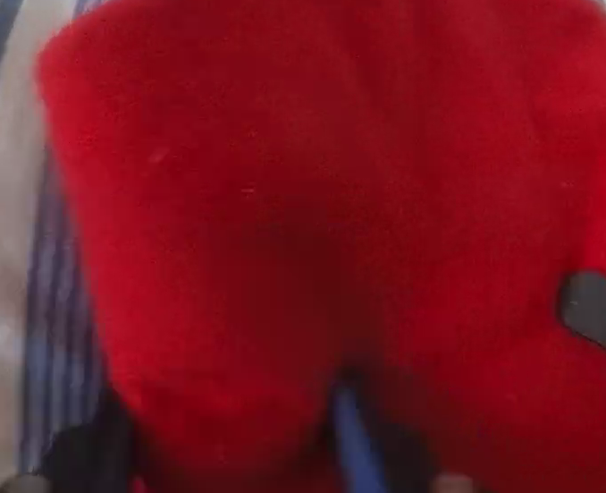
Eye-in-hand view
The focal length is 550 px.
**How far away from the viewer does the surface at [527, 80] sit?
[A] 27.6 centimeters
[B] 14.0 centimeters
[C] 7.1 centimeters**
B

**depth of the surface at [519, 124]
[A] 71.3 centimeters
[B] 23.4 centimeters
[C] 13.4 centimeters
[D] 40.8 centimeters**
C

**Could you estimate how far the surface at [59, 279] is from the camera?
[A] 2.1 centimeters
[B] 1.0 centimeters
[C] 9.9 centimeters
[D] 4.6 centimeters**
C

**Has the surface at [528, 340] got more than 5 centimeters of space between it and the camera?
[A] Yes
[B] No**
A

